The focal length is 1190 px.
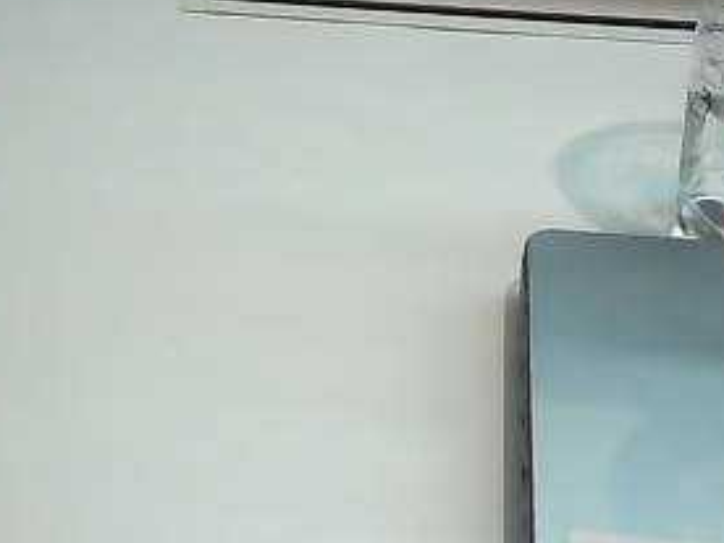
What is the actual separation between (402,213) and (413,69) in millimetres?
124

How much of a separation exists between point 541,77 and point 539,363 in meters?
0.228

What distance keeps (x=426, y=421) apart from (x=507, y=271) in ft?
0.269

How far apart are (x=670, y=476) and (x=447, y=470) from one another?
0.187 ft

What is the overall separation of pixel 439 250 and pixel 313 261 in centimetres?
4.3

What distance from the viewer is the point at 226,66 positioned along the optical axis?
0.519m

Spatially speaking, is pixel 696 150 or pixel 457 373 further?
pixel 696 150

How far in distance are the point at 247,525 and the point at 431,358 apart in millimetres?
85

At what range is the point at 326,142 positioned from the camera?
0.461m

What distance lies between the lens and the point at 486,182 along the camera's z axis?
1.440 ft

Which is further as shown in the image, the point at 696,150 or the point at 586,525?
the point at 696,150

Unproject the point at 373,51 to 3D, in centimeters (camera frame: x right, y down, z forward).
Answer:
(0.5, -9.9, 53.7)

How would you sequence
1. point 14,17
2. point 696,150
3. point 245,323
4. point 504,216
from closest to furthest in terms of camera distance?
1. point 245,323
2. point 696,150
3. point 504,216
4. point 14,17

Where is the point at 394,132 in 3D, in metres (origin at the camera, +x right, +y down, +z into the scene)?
(0.013, -0.055, 0.470)

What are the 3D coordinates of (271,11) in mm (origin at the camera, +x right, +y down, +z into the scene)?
(-44, -125, 574)

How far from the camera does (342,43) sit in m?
0.545

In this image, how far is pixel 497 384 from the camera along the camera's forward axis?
0.340 metres

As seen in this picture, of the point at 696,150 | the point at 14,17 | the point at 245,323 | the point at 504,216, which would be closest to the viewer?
the point at 245,323

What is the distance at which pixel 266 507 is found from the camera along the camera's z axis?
295mm

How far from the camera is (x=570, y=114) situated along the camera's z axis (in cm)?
48.8

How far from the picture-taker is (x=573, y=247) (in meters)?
0.369

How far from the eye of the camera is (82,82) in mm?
501
